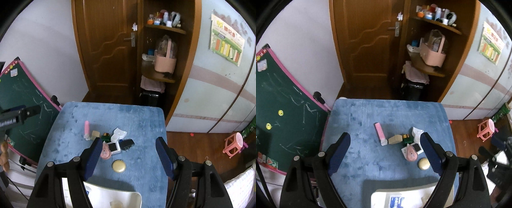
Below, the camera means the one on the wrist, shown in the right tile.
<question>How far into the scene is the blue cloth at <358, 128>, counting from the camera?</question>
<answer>Somewhere near 43.0 cm.</answer>
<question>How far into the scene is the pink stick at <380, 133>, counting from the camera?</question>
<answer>Somewhere near 39.9 cm.</answer>
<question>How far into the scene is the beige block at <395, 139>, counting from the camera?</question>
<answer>Somewhere near 35.3 cm.</answer>
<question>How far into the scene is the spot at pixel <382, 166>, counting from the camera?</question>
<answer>Somewhere near 33.7 cm.</answer>
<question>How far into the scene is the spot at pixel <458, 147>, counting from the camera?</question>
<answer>Somewhere near 96.0 cm.</answer>
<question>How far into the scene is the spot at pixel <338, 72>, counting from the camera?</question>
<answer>Somewhere near 122.6 cm.</answer>
